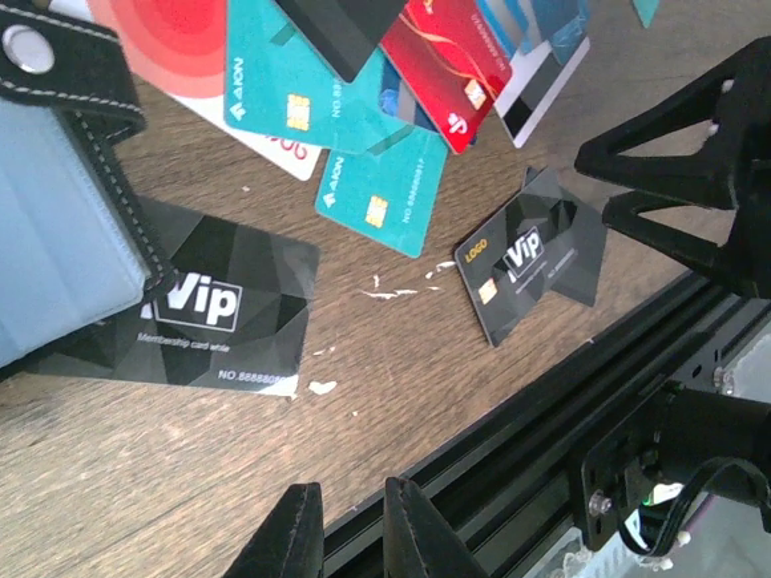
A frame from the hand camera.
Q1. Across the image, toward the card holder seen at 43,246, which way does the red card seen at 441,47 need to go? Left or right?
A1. left

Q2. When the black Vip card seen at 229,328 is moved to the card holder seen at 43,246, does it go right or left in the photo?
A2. left

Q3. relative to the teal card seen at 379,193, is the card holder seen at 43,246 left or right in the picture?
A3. left

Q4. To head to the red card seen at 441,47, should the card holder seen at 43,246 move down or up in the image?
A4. up

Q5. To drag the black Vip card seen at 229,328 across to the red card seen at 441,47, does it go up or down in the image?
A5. up

